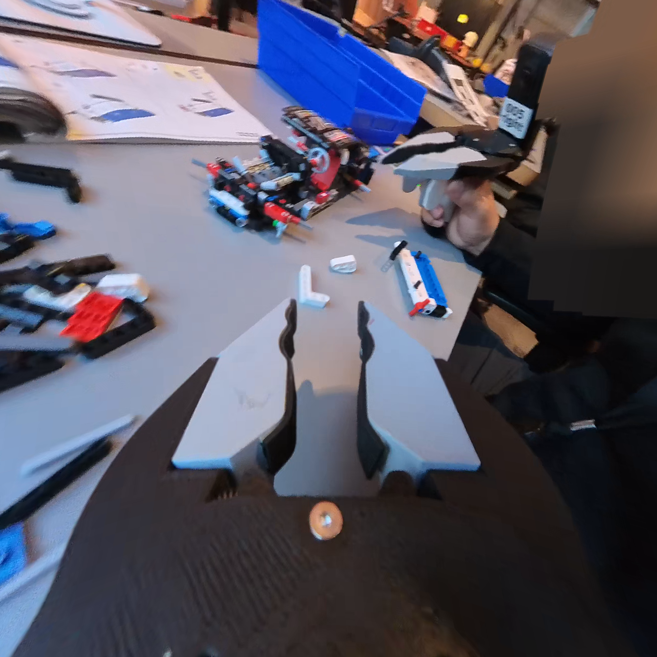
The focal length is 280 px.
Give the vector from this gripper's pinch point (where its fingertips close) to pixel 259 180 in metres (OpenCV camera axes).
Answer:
(-0.064, -0.124, 0.108)

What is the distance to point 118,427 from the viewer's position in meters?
0.133

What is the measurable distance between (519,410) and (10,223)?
0.449 meters

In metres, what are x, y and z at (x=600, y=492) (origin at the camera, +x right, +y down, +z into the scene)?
(0.196, 0.118, 0.198)

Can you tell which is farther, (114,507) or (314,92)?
(314,92)

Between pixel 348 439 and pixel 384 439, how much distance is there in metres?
0.116

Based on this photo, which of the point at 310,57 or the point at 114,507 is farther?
the point at 310,57

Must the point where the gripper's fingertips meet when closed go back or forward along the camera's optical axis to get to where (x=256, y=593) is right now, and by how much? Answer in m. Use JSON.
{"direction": "back", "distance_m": 0.110}

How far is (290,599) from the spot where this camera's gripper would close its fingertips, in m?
0.124

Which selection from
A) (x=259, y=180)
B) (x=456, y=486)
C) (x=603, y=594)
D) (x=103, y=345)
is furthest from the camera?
(x=259, y=180)

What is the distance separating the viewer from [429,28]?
368.4 centimetres

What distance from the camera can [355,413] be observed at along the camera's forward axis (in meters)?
0.189

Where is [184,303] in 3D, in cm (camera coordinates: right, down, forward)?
(-9.9, -1.7, 19.0)

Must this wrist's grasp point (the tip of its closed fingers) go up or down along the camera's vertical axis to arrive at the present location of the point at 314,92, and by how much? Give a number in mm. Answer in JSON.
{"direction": "up", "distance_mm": 406}

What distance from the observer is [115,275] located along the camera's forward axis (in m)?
0.169

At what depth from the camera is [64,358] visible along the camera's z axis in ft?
0.472

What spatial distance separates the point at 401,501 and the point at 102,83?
0.467m

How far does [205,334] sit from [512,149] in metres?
0.366

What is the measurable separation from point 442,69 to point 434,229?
72.6 centimetres

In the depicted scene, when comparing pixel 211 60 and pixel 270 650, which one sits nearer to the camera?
pixel 270 650

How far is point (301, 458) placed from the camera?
0.159 m

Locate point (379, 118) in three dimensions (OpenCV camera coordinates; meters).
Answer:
(0.092, -0.381, 0.500)

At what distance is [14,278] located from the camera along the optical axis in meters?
0.150

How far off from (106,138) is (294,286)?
8.82 inches

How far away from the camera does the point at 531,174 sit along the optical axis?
629 millimetres

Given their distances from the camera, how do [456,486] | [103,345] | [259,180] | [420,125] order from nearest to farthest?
[456,486]
[103,345]
[259,180]
[420,125]

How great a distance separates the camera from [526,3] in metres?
4.240
